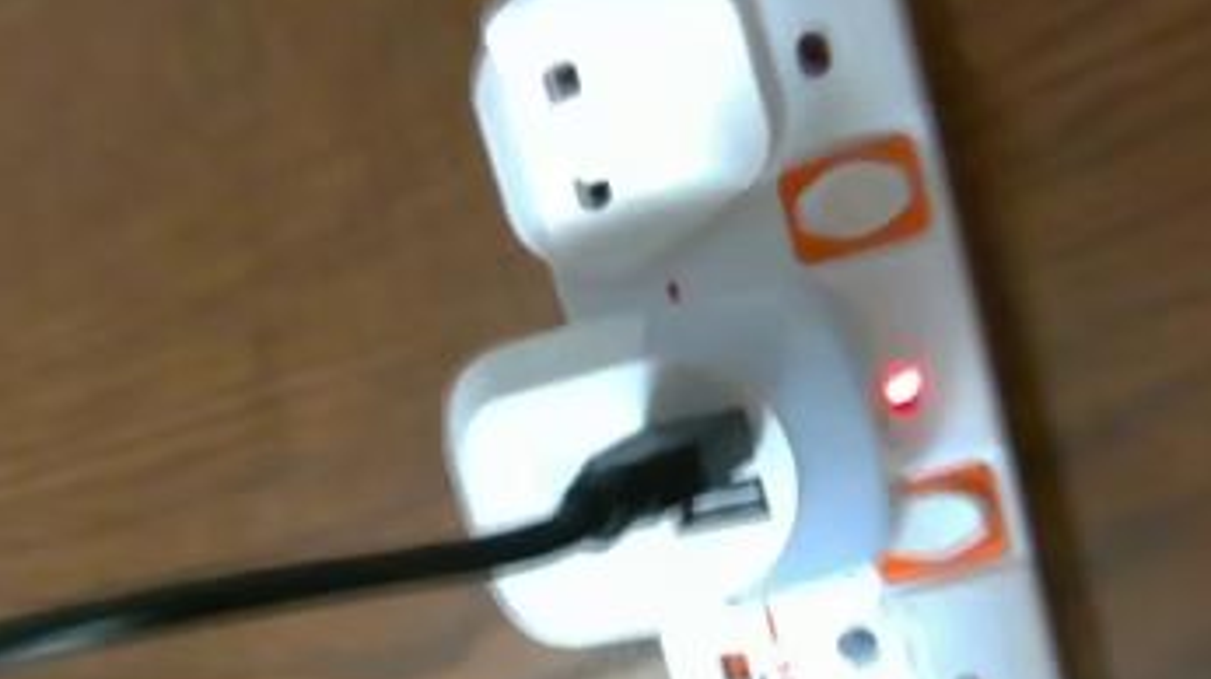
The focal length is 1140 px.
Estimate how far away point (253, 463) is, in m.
0.272
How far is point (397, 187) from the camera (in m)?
0.237
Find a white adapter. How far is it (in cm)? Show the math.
Location: (712, 141)
Opposite edges: (504, 598), (1018, 474)
Span in pixels = √((1018 - 504)² + (598 - 474)²) = 529 px
Actual span ≈ 8.7 cm
Depth = focal length · actual span / span in pixels = 1140 · 8.7 / 529 = 18.7 cm
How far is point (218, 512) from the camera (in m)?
0.281
